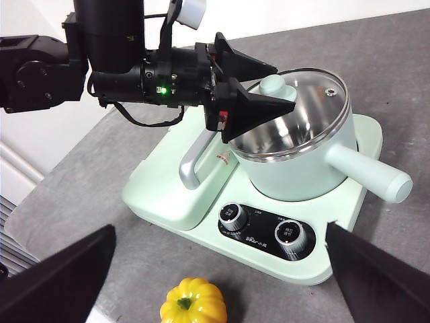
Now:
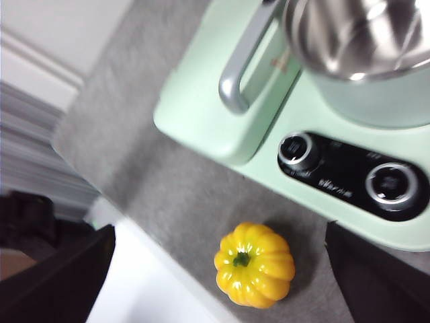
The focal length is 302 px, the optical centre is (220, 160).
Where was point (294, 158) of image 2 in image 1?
[229, 219]
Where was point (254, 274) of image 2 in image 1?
[194, 316]
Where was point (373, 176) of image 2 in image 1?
[279, 228]
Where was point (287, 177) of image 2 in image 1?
[224, 237]
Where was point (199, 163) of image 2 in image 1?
[153, 238]
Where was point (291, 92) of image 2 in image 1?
[230, 179]
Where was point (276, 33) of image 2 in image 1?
[221, 139]
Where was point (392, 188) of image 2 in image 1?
[290, 234]
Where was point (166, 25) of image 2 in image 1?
[137, 132]
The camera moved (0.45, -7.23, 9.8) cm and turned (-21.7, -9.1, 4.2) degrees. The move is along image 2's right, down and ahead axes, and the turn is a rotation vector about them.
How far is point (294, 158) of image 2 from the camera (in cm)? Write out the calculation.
Same point in image 1: (229, 219)
Lens distortion: small
Corrected for the turn = (229, 219) rotated by (21.7, 9.1, -4.2) degrees = (278, 100)
Shift in y = 100 - 158 = -58 px
Pixels from centre = 100 - 160 = -60 px
Depth = (focal length * move down - pixels from centre * move ahead) / shift = (302 * (-7.23) - (-60) * 9.8) / (-58) = (-2183.46 - (-588)) / (-58) = -1595.46 / (-58) = 27.5 cm
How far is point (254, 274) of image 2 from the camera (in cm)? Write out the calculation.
Same point in image 1: (194, 316)
Lens distortion: small
Corrected for the turn = (194, 316) rotated by (21.7, 9.1, -4.2) degrees = (249, 189)
Shift in y = 189 - 274 = -85 px
Pixels from centre = 189 - 160 = 29 px
Depth = (focal length * move down - pixels from centre * move ahead) / shift = (302 * (-7.23) - 29 * 9.8) / (-85) = (-2183.46 - 284.2) / (-85) = -2467.66 / (-85) = 29.0 cm
